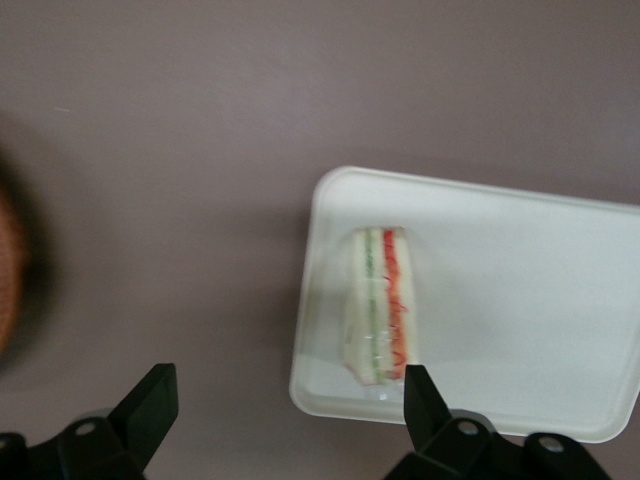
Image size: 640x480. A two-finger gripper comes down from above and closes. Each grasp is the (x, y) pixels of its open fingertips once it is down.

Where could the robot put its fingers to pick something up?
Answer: [[344, 346], [427, 346]]

